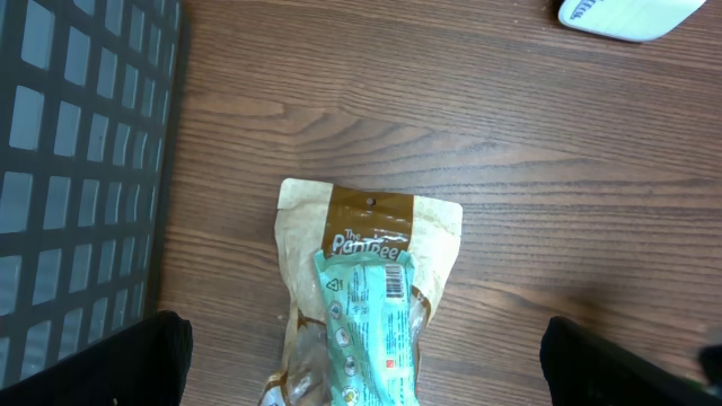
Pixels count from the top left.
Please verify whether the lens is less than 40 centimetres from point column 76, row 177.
yes

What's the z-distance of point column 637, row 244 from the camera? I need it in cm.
~31.1 centimetres

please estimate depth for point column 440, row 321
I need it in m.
~0.313 metres

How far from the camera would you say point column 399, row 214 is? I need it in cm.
~29.9 centimetres

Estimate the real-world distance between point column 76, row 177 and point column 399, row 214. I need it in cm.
~21.1 centimetres

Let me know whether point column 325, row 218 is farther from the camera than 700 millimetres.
no

